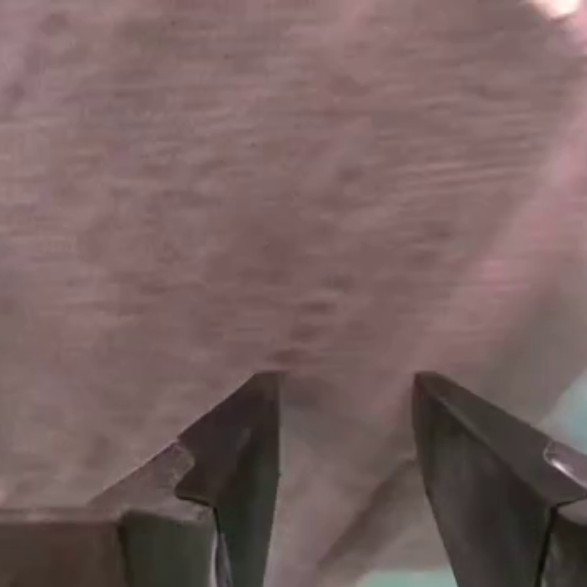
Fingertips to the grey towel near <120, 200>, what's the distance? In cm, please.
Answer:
6.5cm.
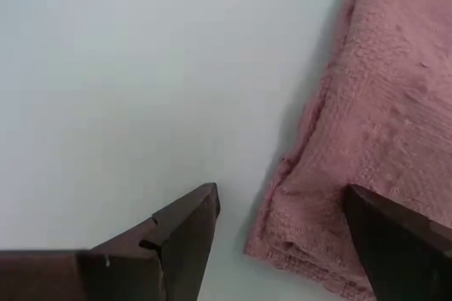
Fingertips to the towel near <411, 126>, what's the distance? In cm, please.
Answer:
5.9cm.
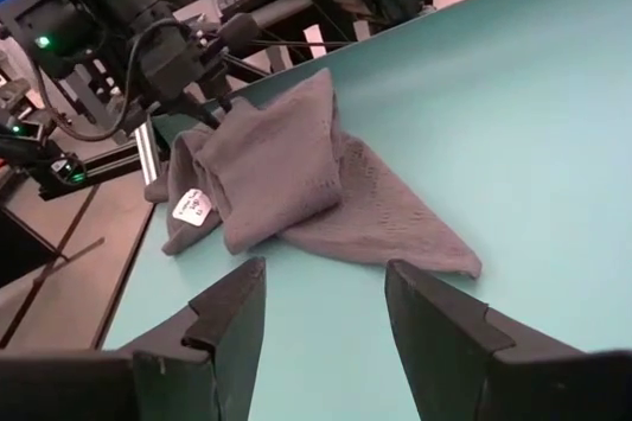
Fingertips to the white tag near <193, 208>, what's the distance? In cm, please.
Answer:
43.7cm.
